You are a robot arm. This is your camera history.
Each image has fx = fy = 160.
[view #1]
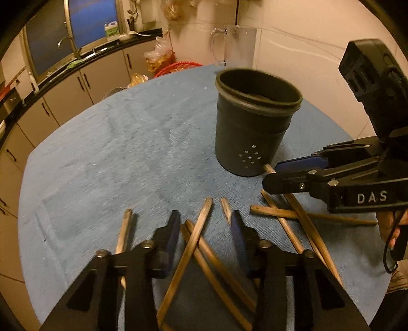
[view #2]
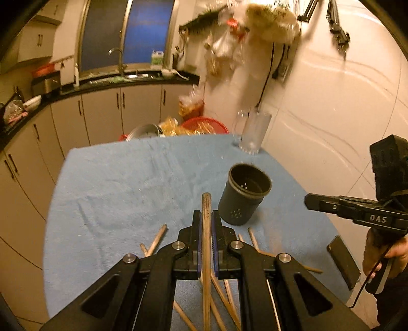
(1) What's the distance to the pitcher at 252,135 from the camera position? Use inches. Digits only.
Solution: 19.4
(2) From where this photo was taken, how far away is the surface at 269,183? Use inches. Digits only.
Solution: 10.6
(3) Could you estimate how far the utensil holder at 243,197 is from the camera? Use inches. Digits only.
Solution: 9.9
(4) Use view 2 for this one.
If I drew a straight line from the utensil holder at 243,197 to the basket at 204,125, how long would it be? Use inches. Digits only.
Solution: 31.5
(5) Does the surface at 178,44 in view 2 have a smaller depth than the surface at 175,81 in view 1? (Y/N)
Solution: N
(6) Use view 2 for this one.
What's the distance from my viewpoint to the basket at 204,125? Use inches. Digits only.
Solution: 38.0
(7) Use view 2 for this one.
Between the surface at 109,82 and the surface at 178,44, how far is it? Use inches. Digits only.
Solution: 35.3
